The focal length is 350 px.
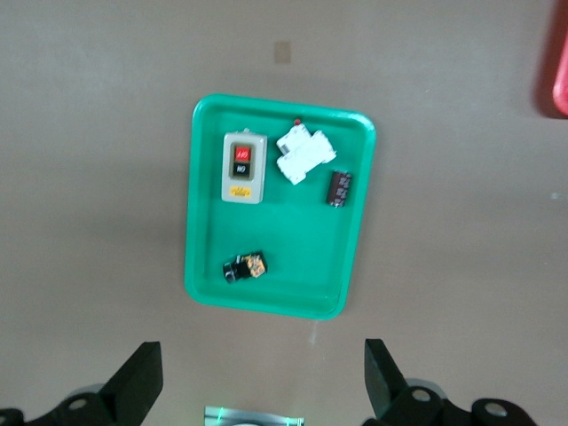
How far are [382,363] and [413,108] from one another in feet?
1.50

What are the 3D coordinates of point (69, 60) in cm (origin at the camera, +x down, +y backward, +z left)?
(-23.1, -50.4, 32.1)

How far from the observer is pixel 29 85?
516mm

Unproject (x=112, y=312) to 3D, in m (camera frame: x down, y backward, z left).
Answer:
(0.173, -0.616, 0.315)

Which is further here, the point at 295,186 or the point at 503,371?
the point at 503,371

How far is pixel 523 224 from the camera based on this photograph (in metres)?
0.54

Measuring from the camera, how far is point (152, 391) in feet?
0.46

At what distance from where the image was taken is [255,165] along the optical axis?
1.587 feet

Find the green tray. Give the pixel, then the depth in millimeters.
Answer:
(266,302), 578 millimeters

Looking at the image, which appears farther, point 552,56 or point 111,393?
point 552,56

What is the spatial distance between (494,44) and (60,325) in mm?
845

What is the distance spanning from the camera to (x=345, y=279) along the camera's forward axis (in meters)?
0.55

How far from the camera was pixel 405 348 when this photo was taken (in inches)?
23.99

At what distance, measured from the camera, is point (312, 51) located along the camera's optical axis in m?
0.49

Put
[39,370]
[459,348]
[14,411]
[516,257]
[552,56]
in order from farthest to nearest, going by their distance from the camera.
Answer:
[39,370] > [459,348] > [516,257] > [552,56] > [14,411]

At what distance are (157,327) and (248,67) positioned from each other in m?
0.47

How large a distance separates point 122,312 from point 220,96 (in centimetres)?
41.8

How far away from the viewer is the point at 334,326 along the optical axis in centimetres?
60.3
